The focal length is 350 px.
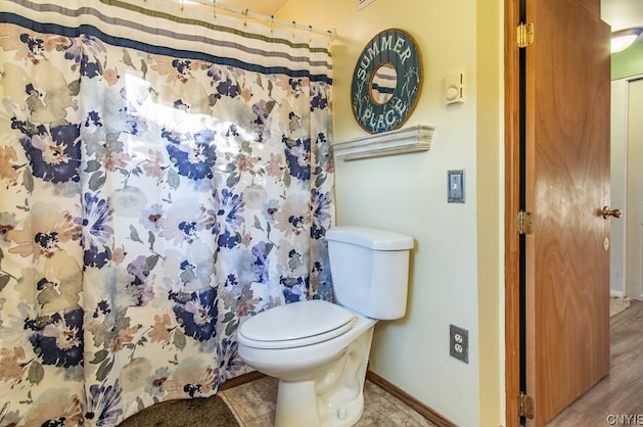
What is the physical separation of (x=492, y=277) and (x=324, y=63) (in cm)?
139

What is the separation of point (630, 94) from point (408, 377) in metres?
3.13

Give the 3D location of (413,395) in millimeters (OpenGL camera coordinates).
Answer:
(415, -824, -1576)

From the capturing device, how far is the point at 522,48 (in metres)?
1.37

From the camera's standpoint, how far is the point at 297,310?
1.59 m

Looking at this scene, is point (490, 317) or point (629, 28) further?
point (629, 28)

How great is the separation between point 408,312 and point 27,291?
1546 mm

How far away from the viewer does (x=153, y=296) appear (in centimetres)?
156

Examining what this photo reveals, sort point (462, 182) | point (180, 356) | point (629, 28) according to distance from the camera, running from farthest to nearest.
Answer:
point (629, 28) → point (180, 356) → point (462, 182)

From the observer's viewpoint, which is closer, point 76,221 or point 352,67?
point 76,221

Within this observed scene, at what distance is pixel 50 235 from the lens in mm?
1370

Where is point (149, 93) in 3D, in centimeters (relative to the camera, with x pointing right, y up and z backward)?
(-75, 53, -153)

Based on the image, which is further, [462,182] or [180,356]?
[180,356]

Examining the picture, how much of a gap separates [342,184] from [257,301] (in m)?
0.78

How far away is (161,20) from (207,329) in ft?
4.65

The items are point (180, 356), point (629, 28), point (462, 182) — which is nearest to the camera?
point (462, 182)

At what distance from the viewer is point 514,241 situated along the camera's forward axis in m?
1.37

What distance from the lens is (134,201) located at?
4.95ft

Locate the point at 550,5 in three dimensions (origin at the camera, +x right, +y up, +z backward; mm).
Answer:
(911, 827, -1394)

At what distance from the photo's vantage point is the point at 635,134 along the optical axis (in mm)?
2963

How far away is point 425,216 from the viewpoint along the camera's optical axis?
1.47m

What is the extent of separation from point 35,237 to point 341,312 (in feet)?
4.12

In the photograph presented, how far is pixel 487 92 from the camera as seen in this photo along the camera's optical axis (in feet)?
4.29
